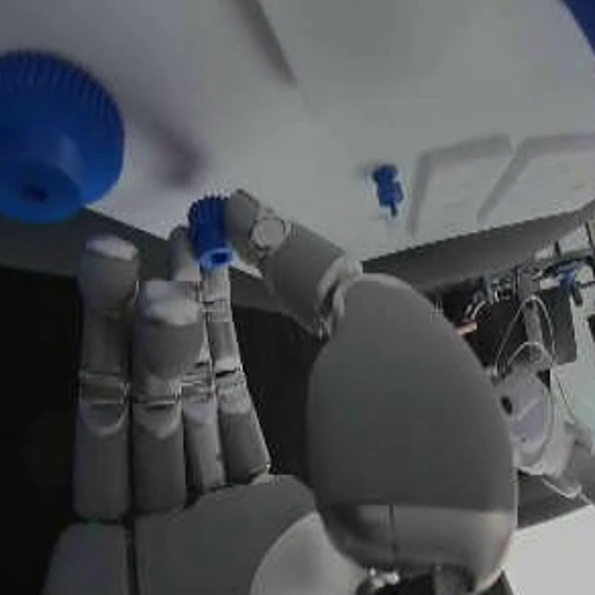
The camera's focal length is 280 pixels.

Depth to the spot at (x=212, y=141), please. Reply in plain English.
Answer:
About 10.2 cm.
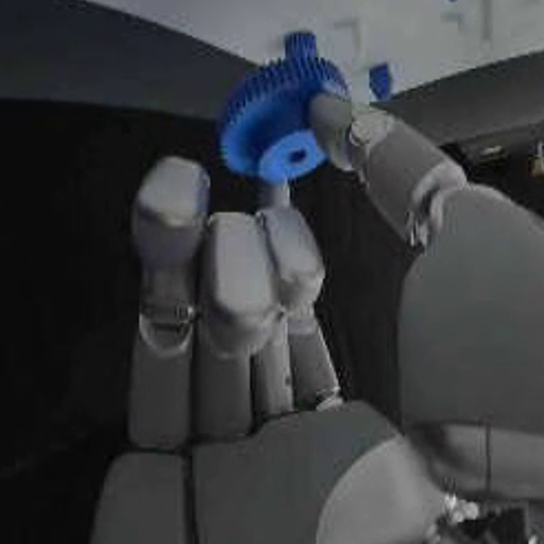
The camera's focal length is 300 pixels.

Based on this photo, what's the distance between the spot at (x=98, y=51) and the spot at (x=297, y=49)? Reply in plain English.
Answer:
Roughly 13.1 cm in a straight line.
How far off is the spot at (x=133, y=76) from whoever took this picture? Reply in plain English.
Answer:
Close to 19.6 cm.
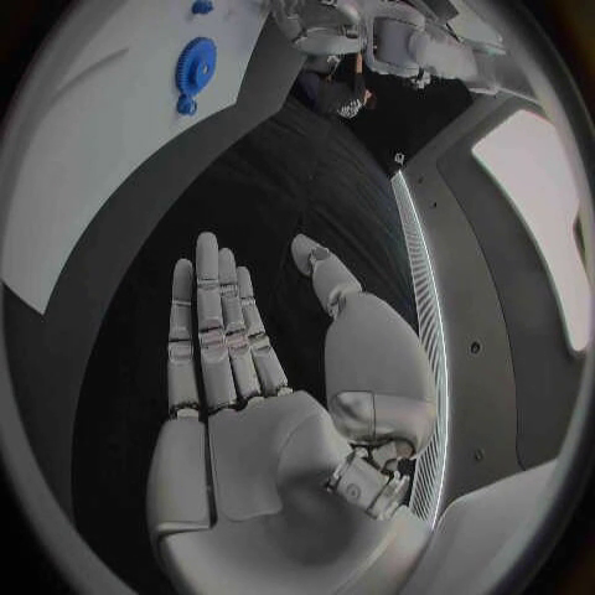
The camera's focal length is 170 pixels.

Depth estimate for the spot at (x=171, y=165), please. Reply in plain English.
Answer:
About 18.6 cm.
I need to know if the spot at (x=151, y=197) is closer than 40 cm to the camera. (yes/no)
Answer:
Yes.
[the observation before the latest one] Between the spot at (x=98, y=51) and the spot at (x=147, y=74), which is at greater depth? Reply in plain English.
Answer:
The spot at (x=147, y=74), I'd say.
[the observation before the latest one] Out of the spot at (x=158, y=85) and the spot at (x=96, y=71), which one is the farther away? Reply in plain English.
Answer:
The more distant is the spot at (x=158, y=85).
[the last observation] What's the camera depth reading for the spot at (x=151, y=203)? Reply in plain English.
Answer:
The spot at (x=151, y=203) sits about 18.5 cm away.
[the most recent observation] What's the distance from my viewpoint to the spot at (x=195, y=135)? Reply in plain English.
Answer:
Roughly 19.9 cm from the viewpoint.
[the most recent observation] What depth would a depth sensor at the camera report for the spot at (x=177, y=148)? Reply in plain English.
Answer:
It's about 17.7 cm away.
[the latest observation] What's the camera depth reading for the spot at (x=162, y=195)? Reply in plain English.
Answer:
Approximately 20.4 cm.
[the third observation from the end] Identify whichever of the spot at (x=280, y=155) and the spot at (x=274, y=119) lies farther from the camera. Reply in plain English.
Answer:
The spot at (x=280, y=155) is deeper.
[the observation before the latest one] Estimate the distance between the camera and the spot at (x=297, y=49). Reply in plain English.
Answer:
Maybe 16.3 cm.
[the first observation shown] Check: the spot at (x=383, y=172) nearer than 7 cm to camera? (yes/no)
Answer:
No.
